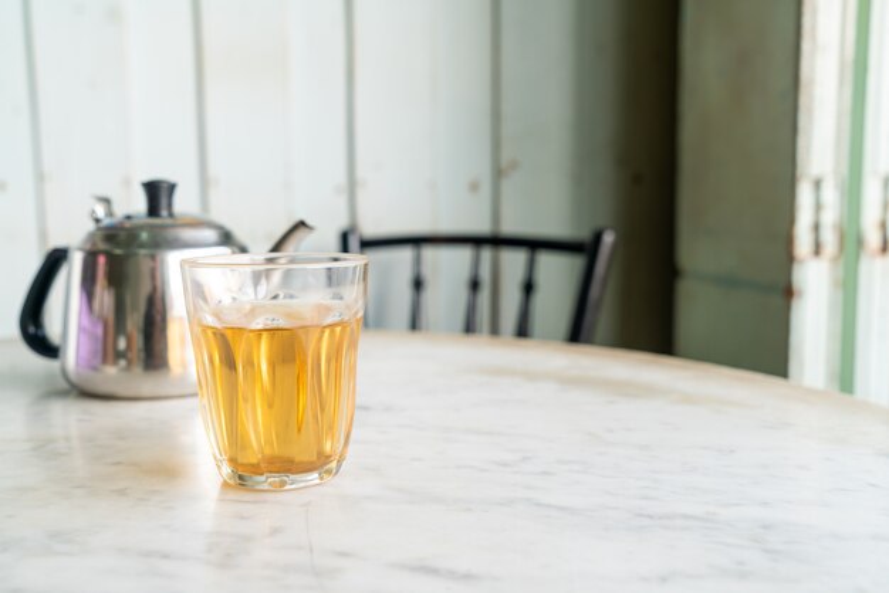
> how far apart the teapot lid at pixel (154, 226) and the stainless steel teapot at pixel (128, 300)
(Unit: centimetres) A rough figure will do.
approximately 5cm
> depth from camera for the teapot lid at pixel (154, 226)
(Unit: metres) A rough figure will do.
approximately 0.88m
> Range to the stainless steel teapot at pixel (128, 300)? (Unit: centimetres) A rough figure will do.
approximately 86cm
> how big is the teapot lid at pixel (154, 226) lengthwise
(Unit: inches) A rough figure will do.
approximately 4in
